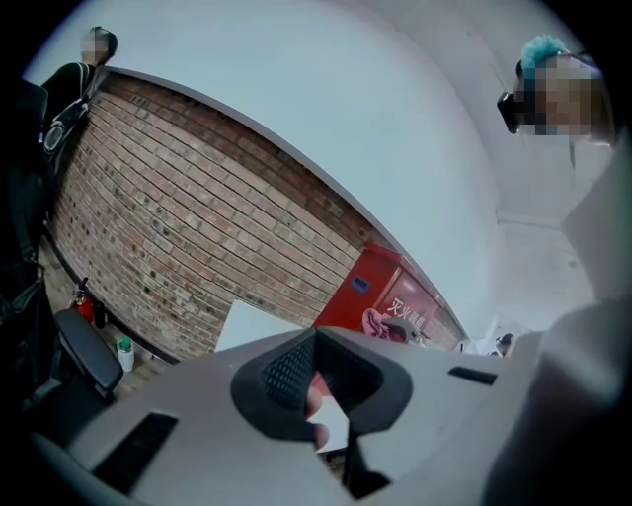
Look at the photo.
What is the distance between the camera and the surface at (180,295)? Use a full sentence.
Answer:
Relative to the camera, the surface at (180,295) sits at a depth of 59.2 centimetres.
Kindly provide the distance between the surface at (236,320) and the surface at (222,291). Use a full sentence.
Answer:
The surface at (236,320) and the surface at (222,291) are 19.3 centimetres apart.
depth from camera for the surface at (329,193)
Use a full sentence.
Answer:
The z-distance from the camera to the surface at (329,193) is 69.2 centimetres.
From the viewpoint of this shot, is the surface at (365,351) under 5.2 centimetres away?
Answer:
No
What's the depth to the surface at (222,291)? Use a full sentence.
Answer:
The surface at (222,291) is at a depth of 65.2 centimetres.
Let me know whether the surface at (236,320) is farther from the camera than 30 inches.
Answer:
No
